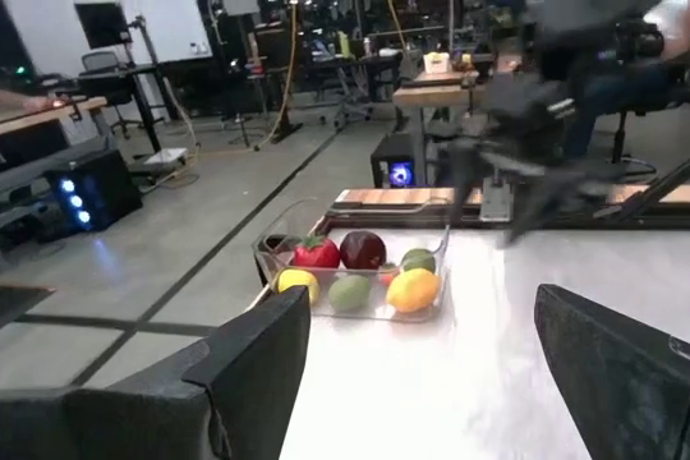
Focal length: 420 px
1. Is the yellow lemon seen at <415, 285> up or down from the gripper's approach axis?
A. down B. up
A.
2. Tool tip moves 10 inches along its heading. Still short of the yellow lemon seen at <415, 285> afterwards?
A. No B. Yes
B.
